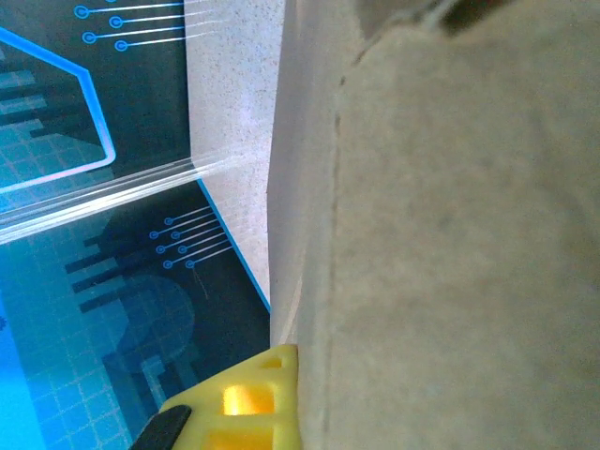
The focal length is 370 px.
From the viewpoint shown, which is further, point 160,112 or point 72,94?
point 160,112

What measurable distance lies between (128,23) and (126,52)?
4.5cm

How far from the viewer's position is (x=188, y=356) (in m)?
0.670

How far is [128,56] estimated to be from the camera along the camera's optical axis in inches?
21.83

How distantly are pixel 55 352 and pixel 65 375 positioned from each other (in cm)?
4.3

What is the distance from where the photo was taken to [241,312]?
731 mm

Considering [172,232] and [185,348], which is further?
[172,232]

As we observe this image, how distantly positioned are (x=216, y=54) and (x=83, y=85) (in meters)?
0.246

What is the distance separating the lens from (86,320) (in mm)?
660

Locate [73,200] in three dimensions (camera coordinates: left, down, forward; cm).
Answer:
(45.6, -5.7, 72.9)

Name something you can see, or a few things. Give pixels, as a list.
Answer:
- cardboard (450, 234)

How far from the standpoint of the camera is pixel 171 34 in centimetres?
55.7

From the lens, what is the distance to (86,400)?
603mm

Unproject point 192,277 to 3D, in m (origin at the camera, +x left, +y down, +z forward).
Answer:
(0.219, 0.099, 0.740)

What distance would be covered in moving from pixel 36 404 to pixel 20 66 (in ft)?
1.686

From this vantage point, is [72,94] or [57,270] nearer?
[72,94]

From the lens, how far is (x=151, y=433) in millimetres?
56

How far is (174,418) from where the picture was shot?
0.060 metres
